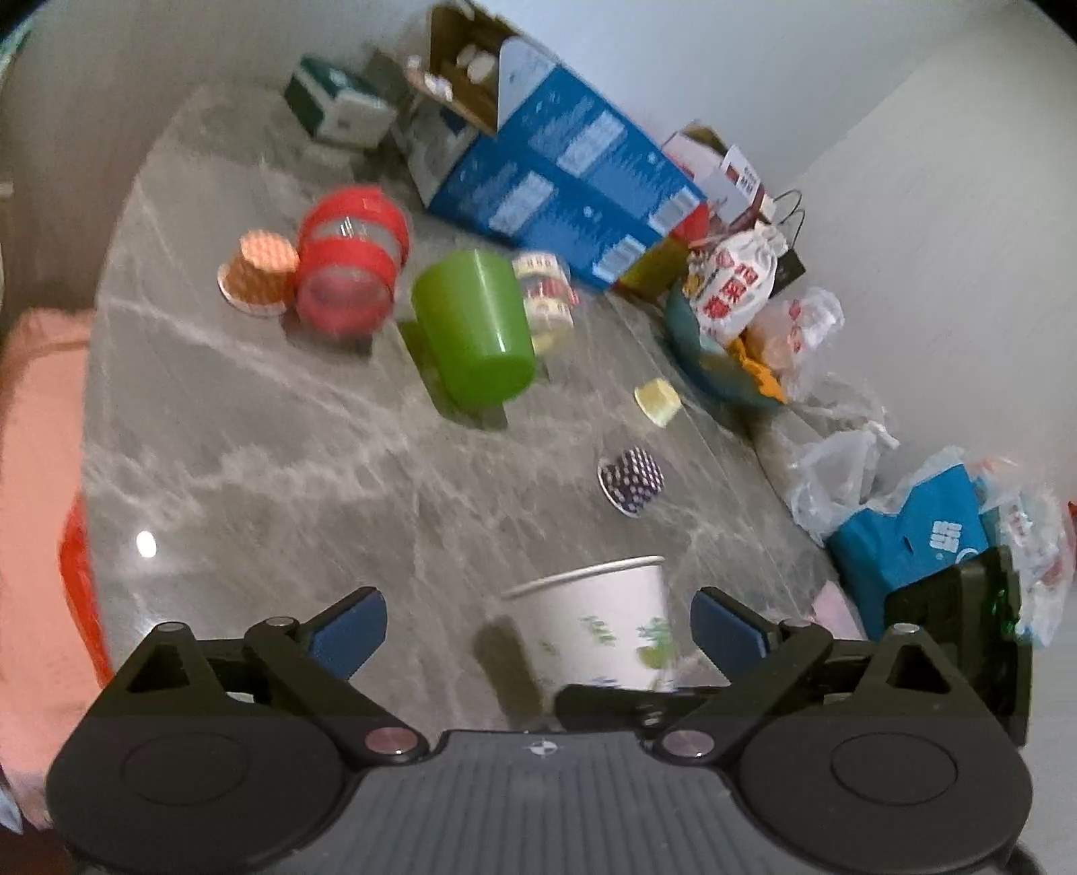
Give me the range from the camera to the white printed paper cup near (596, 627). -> 172 mm
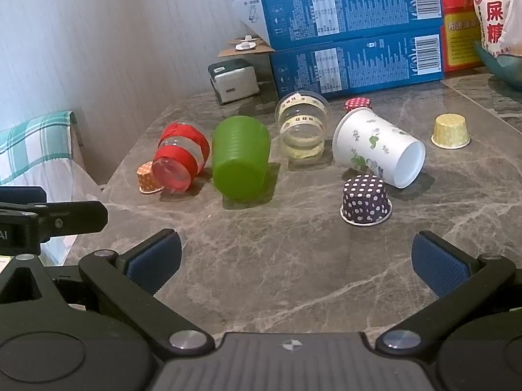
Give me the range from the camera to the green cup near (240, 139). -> 386 mm
